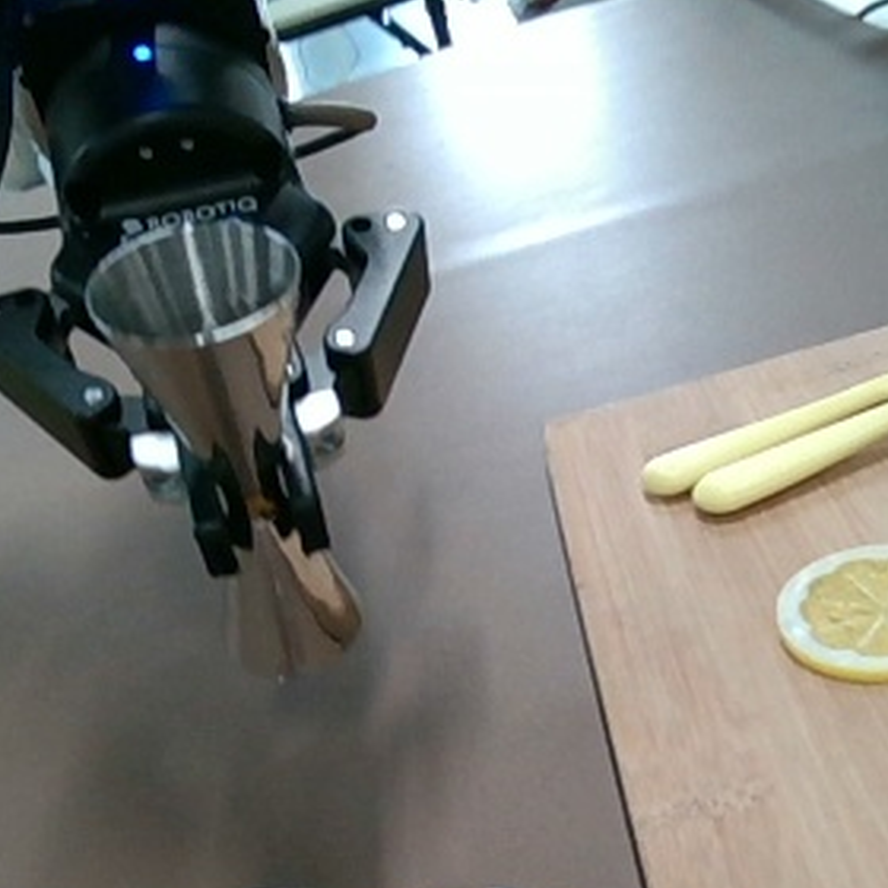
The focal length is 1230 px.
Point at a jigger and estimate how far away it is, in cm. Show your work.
Position in the image: (195, 299)
Edges: (167, 225), (347, 645)
Size in pixels = √((347 − 167)² + (645 − 225)²) = 457 px
True size ≈ 10.7 cm
Depth = focal length × true size / size in pixels = 1230 × 10.7 / 457 = 28.8 cm
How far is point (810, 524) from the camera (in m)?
0.39
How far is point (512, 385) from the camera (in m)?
0.59
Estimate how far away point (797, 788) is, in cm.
29.7
